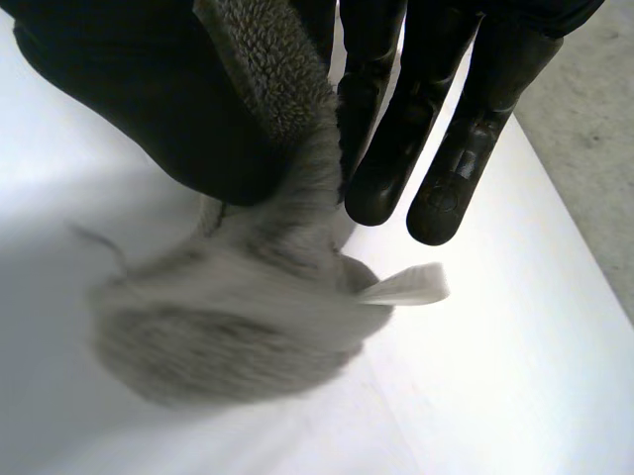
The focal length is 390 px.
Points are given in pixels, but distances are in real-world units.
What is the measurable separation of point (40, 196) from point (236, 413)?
0.399 feet

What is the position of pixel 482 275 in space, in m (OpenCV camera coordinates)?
(0.148, 0.036, 0.339)

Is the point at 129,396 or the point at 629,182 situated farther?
the point at 629,182

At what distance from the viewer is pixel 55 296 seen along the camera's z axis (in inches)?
5.81

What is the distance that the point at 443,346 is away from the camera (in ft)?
0.87

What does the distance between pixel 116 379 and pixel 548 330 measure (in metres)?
0.39

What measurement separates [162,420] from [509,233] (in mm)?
389

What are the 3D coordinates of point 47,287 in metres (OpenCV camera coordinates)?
(-0.101, 0.020, 0.147)

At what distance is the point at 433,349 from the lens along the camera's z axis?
25.9cm

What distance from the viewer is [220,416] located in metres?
0.16

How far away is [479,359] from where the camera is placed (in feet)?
0.94

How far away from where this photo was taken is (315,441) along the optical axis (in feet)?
0.60

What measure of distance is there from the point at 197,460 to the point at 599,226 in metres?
0.65

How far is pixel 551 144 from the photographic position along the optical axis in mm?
603

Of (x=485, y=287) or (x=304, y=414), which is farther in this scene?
(x=485, y=287)

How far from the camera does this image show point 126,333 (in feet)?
0.51

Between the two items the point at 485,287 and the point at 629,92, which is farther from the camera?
the point at 629,92
